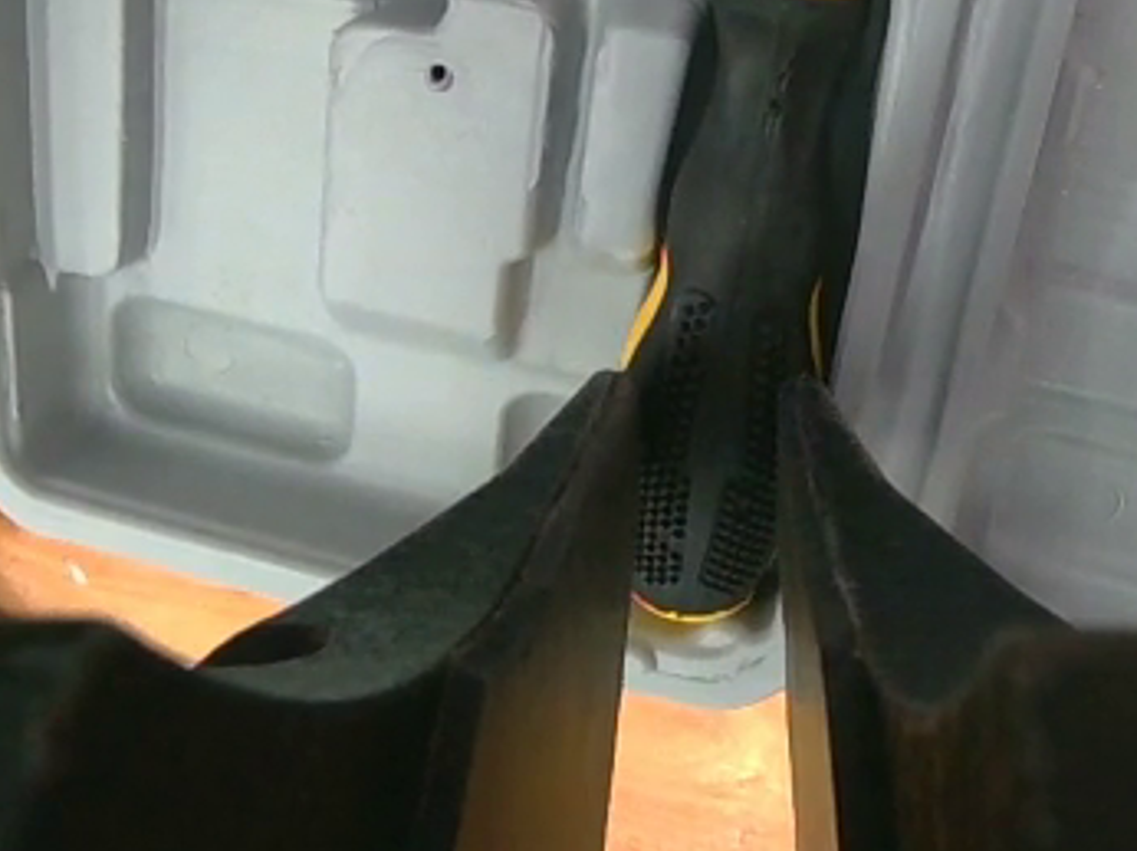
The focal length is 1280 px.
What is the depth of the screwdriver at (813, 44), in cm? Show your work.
True size ≈ 1.9 cm
Endpoints: (705, 22), (879, 58)
Size in the image = √((879 - 705)² + (58 - 22)²) = 178 px
Depth = focal length · true size / size in the image = 1280 · 1.9 / 178 = 13.7 cm
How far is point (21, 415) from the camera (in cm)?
17.4
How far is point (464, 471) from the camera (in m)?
0.17
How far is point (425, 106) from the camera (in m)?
0.15
